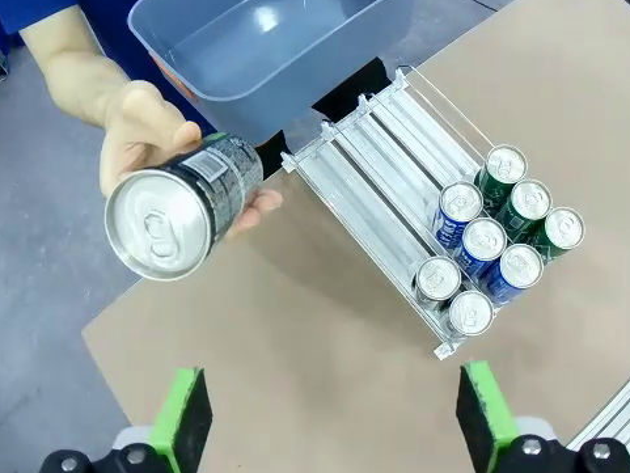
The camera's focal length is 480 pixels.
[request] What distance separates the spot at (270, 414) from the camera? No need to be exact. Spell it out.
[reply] Sixty-four centimetres
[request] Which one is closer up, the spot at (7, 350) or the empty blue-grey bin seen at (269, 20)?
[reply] The empty blue-grey bin seen at (269, 20)
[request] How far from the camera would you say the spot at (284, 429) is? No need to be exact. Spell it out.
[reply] Sixty-three centimetres
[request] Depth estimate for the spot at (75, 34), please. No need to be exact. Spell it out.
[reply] Fifty-two centimetres
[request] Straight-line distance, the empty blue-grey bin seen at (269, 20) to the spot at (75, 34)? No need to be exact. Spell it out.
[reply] Twenty-six centimetres
